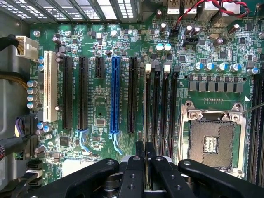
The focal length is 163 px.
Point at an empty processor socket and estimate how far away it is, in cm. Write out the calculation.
Location: (212, 140)
Edges: (189, 142), (231, 145)
Span in pixels = √((231 − 189)² + (145 − 142)²) = 42 px
Actual span ≈ 4.9 cm
Distance from the camera = focal length × actual span / span in pixels = 163 × 4.9 / 42 = 19.0 cm
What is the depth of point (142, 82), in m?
0.198
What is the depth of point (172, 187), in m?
0.076
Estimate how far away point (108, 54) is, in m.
0.201
